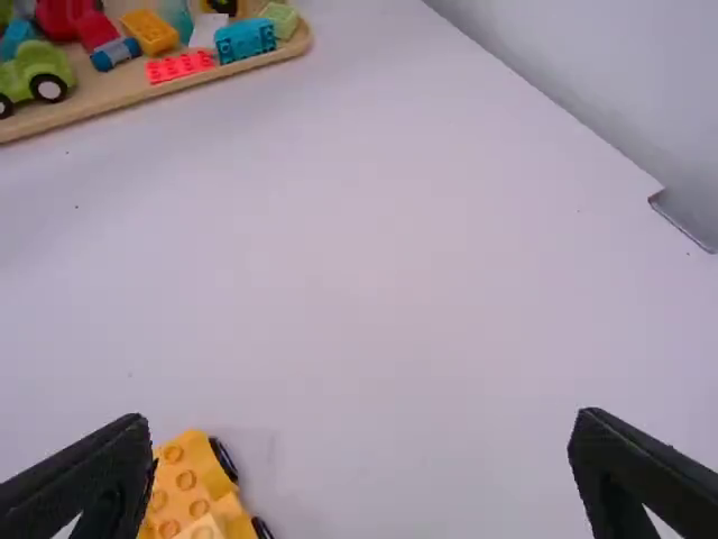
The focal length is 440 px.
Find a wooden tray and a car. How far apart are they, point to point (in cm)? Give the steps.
Wooden tray: at (101, 92), depth: about 42.6 cm
Car: at (38, 75), depth: about 39.5 cm
Offset across the image: about 3.8 cm
Depth offset = 42.6 - 39.5 = 3.1 cm
Distance = sqrt(offset across the image^2 + depth offset^2) = sqrt(3.8^2 + 3.1^2) = 4.9 cm
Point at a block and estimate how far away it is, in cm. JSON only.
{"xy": [285, 17], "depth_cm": 46.7}
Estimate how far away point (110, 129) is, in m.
0.402
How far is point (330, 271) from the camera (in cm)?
32.4
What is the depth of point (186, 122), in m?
0.409
